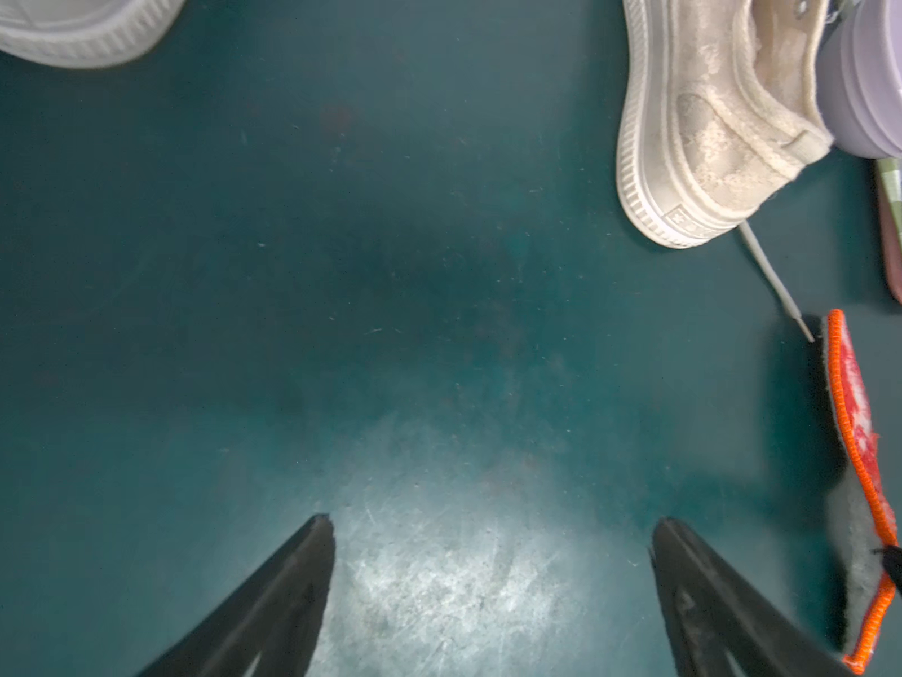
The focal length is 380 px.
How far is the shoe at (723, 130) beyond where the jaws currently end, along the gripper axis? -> 5.3 inches
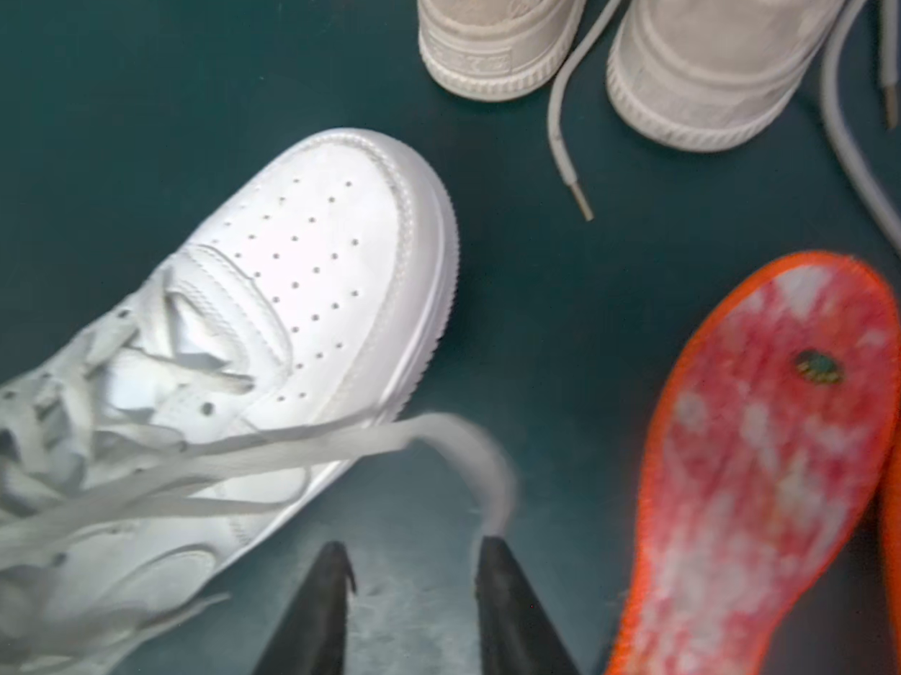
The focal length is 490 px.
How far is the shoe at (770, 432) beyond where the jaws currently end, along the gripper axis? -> 3.6 inches
